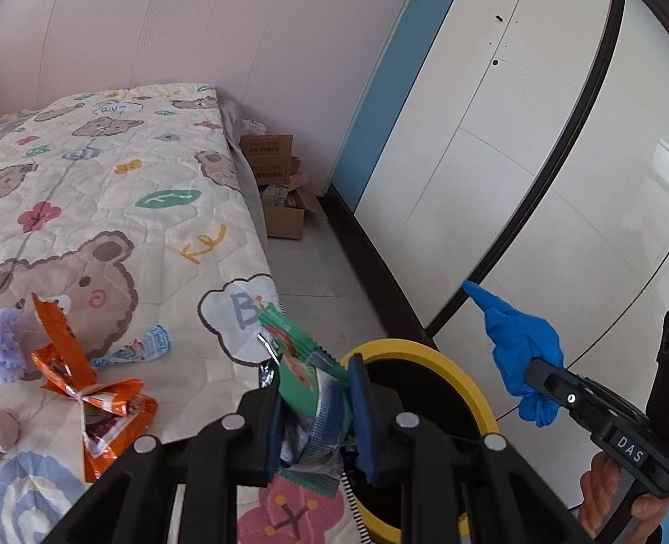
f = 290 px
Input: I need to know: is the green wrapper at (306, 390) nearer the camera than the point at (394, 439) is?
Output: No.
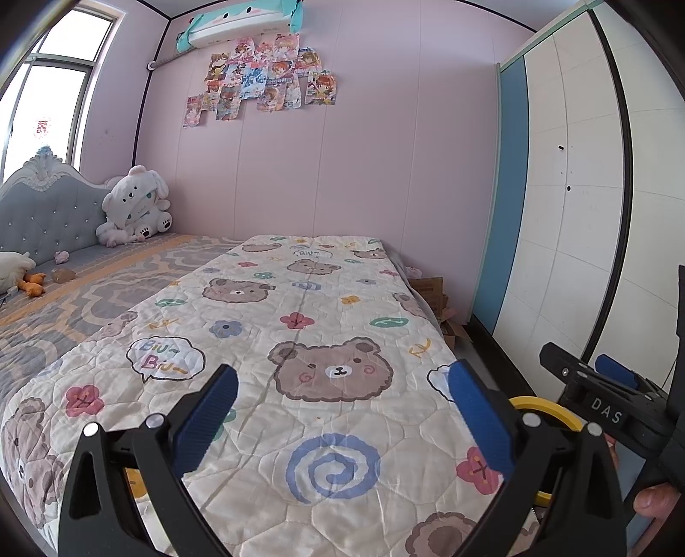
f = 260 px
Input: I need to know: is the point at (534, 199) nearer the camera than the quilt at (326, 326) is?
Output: No.
